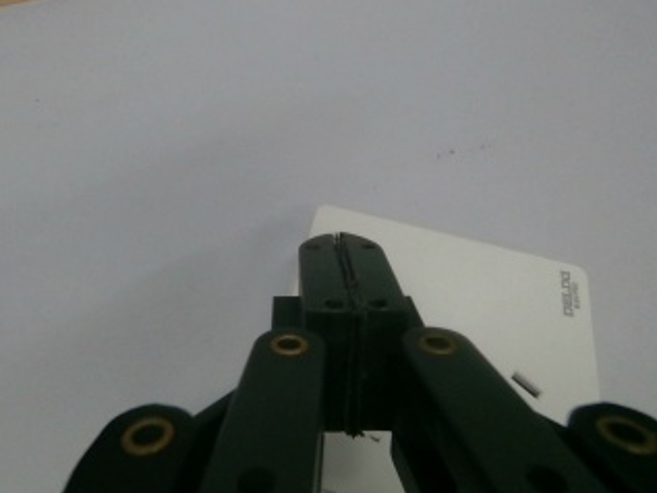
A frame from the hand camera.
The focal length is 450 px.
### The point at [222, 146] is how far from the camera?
~18.1 cm

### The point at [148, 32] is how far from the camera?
~21.2 cm

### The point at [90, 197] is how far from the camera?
~16.1 cm

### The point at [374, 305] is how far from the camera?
~8.2 cm

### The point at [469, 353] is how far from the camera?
~7.3 cm

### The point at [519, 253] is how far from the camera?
~14.3 cm

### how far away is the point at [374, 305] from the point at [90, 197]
~12.8 cm

